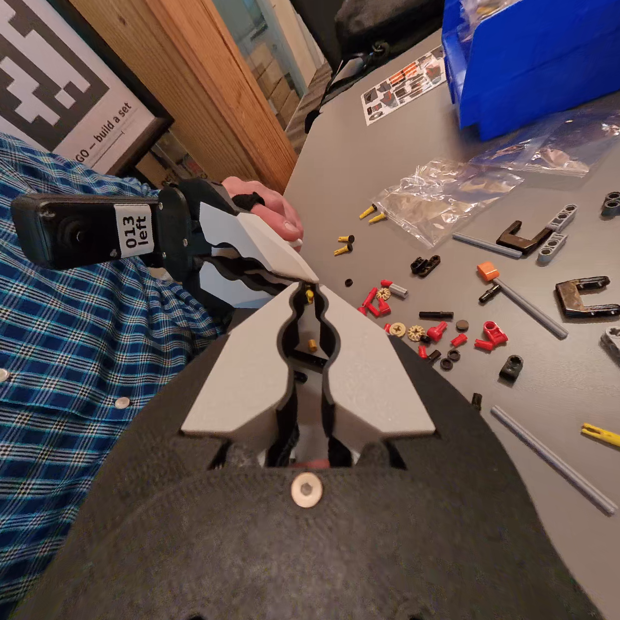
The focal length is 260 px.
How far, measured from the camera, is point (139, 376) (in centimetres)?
25.4

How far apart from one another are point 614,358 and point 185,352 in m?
0.334

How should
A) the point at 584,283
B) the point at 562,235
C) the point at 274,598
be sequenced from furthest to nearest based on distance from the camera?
the point at 562,235, the point at 584,283, the point at 274,598

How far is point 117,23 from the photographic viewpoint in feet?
1.491

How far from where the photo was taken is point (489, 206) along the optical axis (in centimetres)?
23.1

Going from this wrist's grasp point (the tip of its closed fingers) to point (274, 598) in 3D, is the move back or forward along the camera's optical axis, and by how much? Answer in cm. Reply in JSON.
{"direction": "back", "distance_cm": 11.5}

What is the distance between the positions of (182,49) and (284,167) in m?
0.287

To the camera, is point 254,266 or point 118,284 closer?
point 254,266

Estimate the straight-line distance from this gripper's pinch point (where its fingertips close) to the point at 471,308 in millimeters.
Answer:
126

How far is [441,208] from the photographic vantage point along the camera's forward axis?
0.820ft

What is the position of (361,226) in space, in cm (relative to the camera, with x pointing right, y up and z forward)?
(6.0, 9.8, 30.5)

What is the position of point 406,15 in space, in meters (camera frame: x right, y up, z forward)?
(0.191, 0.583, 0.514)

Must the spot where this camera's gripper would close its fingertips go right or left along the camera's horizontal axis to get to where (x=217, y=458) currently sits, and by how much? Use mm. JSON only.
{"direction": "left", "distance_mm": 21}

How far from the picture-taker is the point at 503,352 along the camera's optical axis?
6.55 inches

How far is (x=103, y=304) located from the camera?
0.251 metres

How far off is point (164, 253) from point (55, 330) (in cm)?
10.8

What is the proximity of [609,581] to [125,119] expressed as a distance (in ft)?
2.482

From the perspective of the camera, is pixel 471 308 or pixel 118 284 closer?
pixel 471 308

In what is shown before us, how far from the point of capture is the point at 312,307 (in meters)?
0.273

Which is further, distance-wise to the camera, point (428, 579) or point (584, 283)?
point (584, 283)

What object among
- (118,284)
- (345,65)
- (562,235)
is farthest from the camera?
(345,65)

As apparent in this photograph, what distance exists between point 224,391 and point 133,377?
0.235 meters

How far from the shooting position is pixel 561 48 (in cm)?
20.7

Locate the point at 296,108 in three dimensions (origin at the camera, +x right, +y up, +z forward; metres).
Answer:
(-0.192, 2.816, 3.638)

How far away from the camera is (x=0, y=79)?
38.2 cm

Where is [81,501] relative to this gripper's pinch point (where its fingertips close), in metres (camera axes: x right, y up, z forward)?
(-0.191, -0.175, 0.064)

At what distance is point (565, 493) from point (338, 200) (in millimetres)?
345
